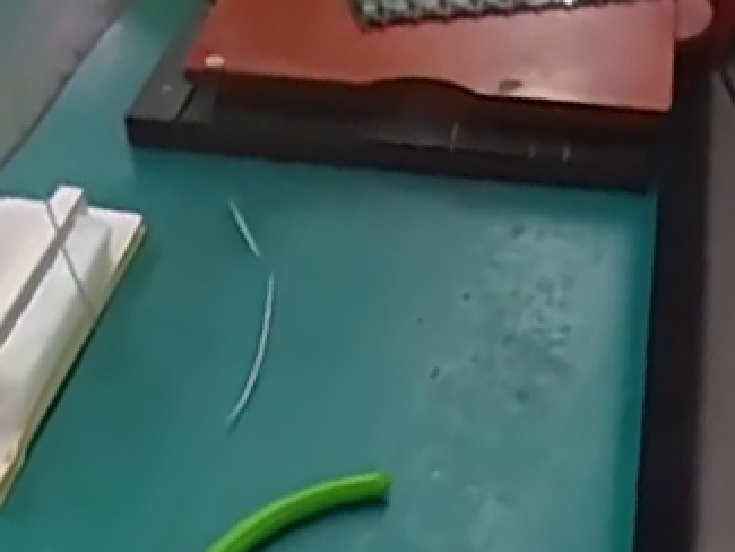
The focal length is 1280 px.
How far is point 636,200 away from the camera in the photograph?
595 millimetres

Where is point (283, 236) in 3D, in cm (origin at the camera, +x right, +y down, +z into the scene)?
(-3.6, -1.7, 56.6)

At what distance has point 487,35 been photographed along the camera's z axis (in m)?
0.639

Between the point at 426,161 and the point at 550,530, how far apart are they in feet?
0.727

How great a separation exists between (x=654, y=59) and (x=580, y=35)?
3.9 cm

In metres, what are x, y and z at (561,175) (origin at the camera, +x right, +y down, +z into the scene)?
(0.092, -0.046, 0.605)

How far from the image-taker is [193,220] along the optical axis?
0.579 meters

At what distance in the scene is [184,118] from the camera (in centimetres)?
62.5

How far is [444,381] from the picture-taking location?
0.509m

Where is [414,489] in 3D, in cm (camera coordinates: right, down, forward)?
(1.7, 7.7, 45.6)

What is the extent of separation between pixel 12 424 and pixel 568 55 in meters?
0.317

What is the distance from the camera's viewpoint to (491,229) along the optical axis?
1.909 ft

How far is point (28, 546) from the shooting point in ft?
1.460

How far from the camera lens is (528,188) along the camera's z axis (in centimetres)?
60.2

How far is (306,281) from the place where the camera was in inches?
21.49

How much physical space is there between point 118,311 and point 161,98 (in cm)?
14.0

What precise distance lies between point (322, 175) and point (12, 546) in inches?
9.68
